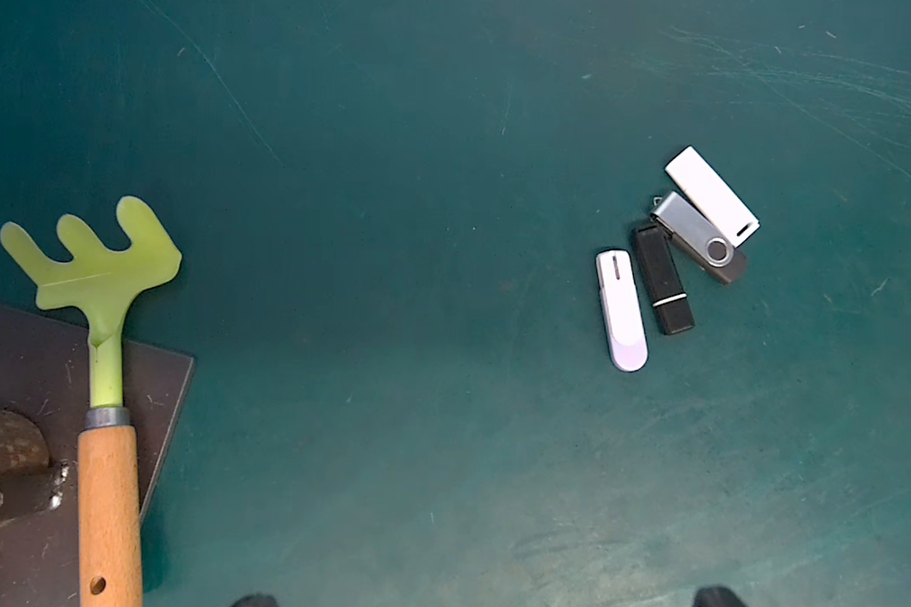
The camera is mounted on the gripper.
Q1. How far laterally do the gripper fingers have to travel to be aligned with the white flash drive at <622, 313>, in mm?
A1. right by 66

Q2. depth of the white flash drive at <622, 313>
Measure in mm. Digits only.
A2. 295

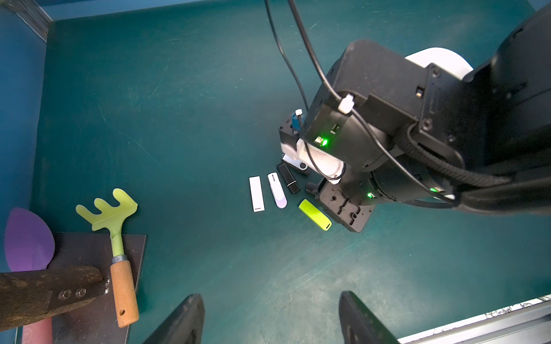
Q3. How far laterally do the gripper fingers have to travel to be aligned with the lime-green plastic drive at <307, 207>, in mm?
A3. right by 55

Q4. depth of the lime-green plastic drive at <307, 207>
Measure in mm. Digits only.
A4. 313

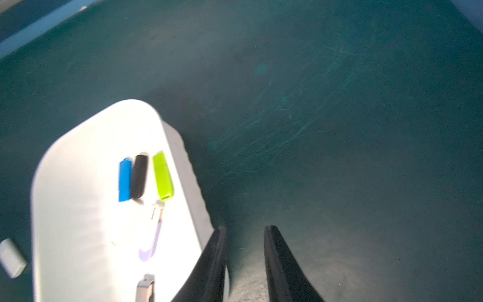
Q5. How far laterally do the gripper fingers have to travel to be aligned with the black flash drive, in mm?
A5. left by 141

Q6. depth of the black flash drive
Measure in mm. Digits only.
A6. 233

